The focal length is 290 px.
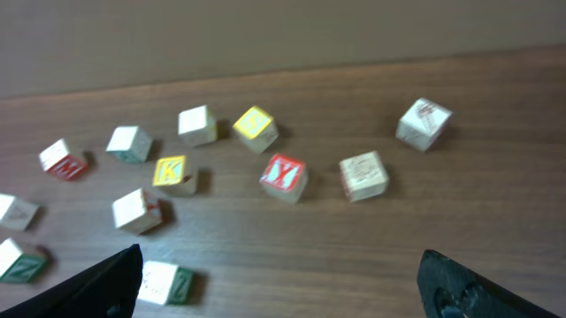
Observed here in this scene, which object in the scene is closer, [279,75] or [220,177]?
[220,177]

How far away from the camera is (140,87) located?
15.54 inches

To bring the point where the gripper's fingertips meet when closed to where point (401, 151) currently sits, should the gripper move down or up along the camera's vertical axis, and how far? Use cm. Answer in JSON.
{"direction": "up", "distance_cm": 4.1}

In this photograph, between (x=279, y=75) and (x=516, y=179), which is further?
(x=279, y=75)

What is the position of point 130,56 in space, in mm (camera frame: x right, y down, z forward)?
(-188, -128, 357)

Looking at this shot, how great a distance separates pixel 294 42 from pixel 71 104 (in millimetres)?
331

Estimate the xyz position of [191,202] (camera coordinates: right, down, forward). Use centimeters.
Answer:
(-9.0, 4.5, 29.2)

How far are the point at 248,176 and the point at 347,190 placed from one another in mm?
99

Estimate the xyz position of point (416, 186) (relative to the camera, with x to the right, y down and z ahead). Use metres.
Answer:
(0.122, 0.026, 0.256)

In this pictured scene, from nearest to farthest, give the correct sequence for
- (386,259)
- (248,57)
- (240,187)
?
1. (386,259)
2. (240,187)
3. (248,57)

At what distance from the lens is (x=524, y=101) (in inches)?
10.82

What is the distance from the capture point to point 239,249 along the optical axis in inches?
10.22

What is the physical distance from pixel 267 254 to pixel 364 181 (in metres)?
0.106

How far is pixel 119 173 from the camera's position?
0.329 meters

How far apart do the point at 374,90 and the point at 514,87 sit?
0.134 metres

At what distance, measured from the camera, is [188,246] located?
0.270 meters

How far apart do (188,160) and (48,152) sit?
0.178 m

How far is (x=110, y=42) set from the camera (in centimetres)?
34.1

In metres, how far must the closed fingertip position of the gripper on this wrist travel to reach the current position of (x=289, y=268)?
0.160

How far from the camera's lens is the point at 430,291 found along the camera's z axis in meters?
0.088

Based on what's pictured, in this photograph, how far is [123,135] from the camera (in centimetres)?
31.5

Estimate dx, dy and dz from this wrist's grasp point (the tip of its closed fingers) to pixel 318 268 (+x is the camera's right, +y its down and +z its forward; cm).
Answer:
(3.2, 5.8, 14.4)

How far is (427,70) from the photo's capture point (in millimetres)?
314

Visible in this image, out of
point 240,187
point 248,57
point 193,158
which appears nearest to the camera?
point 240,187

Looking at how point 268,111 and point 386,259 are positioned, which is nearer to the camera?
point 386,259

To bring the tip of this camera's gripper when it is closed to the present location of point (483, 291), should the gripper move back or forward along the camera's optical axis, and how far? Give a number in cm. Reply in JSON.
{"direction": "back", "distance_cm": 2.8}

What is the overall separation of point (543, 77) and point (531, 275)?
0.199 m
